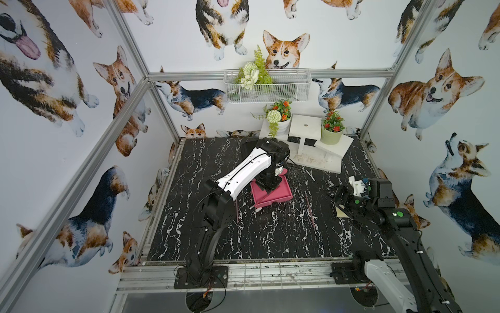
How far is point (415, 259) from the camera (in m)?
0.46
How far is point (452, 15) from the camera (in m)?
0.68
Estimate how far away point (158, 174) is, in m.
1.05
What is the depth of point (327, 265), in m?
0.78
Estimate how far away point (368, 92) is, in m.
1.06
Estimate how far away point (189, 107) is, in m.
1.10
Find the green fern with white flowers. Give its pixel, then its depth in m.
(252, 73), 0.802 m
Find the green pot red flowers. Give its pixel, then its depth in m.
(332, 127), 0.907 m
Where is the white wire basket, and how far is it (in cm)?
(290, 82), 95.5 cm
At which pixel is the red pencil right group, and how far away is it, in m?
(310, 213), 0.917 m
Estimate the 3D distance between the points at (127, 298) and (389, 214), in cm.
93.5
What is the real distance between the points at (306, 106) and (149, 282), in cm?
110.5
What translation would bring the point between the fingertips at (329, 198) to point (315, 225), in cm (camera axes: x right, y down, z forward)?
-2.1, 15.2, 11.8
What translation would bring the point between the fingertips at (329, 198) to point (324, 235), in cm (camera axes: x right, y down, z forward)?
1.1, 18.4, 9.4
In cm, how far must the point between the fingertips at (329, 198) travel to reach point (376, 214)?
22.2
